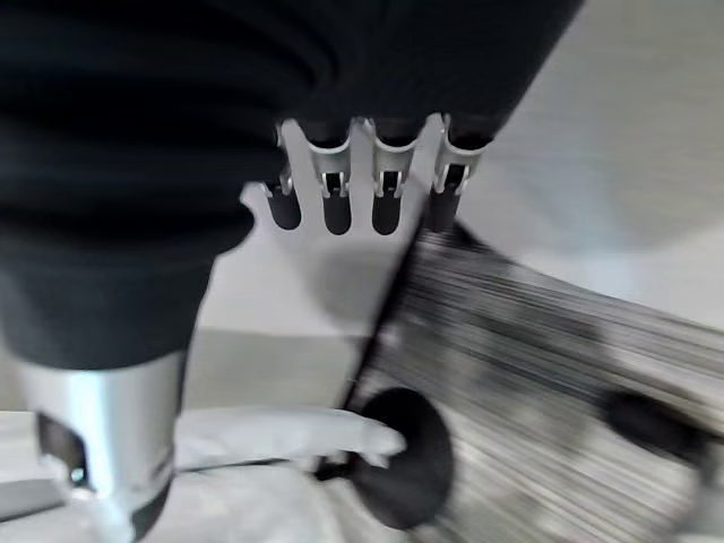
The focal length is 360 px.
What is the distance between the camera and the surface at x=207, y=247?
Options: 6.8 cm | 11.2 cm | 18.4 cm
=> 6.8 cm
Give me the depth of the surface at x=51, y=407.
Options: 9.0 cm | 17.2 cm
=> 9.0 cm
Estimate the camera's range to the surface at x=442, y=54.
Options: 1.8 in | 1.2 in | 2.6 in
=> 2.6 in
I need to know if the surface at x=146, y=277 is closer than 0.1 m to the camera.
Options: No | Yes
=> Yes
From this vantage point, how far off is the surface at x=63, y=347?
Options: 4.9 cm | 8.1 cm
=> 8.1 cm
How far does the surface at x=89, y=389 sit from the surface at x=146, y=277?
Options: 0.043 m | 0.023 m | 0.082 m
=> 0.043 m
